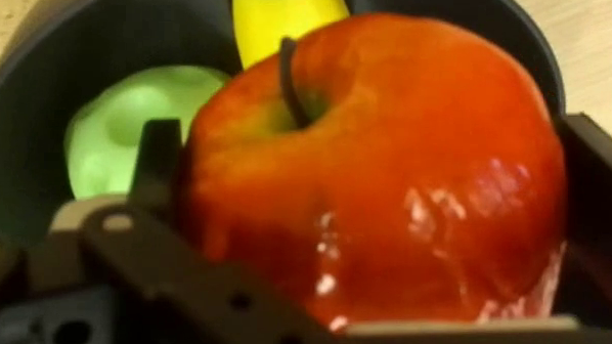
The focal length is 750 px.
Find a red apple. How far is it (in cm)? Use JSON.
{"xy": [409, 169], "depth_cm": 12.5}
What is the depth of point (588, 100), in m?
0.297
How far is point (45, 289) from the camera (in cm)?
10.8
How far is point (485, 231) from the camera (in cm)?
12.5
